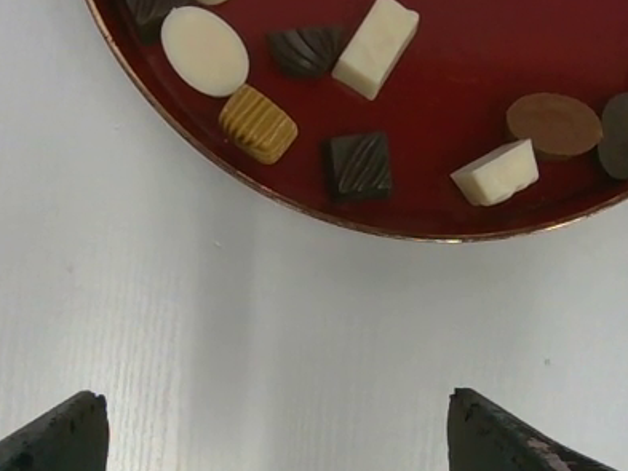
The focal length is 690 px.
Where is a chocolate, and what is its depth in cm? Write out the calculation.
Location: (355, 154)
Opposite edges: (354, 134), (362, 199)
Size in pixels = √((362 − 354)² + (199 − 134)²) = 65 px
True size ≈ 2.6 cm
Distance = focal length × true size / size in pixels = 690 × 2.6 / 65 = 27.6 cm
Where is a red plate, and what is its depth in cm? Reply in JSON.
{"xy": [544, 18], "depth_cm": 29.0}
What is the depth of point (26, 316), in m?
0.284
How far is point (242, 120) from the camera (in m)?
0.260
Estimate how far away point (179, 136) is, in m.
0.287
